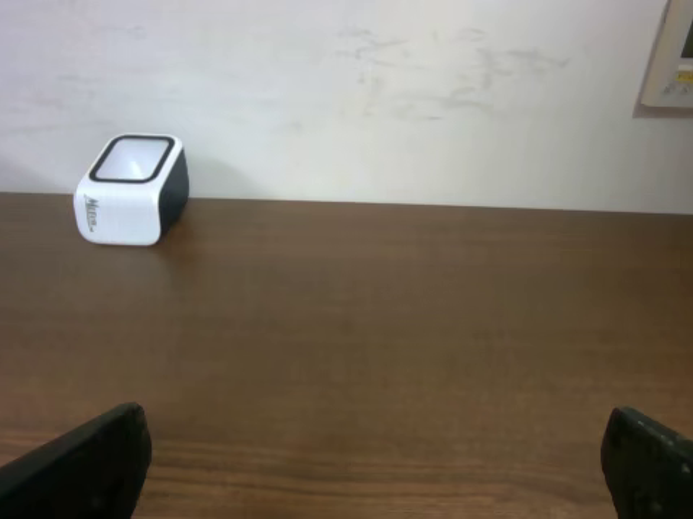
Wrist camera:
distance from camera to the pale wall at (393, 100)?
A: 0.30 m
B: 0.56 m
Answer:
B
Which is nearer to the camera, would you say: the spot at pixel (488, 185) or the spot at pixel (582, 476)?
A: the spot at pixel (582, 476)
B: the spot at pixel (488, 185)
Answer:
A
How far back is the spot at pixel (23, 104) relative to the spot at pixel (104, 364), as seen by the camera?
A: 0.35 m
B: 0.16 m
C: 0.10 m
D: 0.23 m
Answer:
D
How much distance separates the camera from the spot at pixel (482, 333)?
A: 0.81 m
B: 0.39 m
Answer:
B
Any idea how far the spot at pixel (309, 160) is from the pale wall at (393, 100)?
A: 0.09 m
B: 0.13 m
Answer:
B
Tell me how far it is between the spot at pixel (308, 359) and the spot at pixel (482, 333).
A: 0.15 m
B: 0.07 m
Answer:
A
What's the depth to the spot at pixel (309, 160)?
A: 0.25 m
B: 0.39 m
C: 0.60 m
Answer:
C
